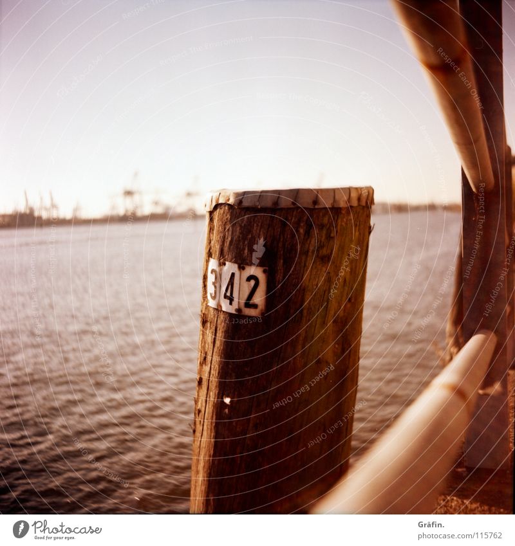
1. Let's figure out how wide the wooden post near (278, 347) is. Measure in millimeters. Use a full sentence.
The real width of the wooden post near (278, 347) is roughly 282 mm.
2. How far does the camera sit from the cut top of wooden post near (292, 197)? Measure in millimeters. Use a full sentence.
From where the picture was taken, the cut top of wooden post near (292, 197) is about 985 mm away.
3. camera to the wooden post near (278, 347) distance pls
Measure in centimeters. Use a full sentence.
From where the picture was taken, the wooden post near (278, 347) is about 98.9 cm away.
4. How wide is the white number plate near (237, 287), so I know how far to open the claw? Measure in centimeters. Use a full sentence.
The width across the white number plate near (237, 287) works out to 11.2 cm.
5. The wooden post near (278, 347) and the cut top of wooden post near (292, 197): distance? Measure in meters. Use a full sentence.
The segment joining the wooden post near (278, 347) and the cut top of wooden post near (292, 197) has a length of 0.260 m.
